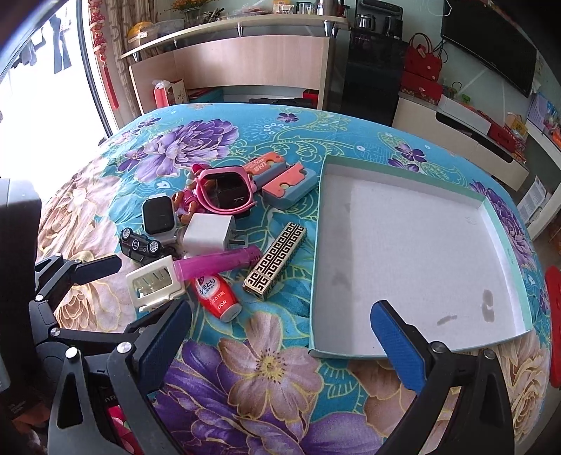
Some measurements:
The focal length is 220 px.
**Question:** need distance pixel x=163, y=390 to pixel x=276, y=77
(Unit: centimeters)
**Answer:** 161.5 cm.

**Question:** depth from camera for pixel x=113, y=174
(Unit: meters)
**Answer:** 0.298 m.

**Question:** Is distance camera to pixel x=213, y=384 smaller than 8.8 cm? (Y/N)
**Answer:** N.

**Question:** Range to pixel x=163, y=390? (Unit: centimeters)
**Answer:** 12.7 cm.

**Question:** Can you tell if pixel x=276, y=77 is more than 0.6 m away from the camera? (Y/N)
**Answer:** Y.

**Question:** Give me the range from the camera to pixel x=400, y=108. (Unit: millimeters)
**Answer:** 950 mm.

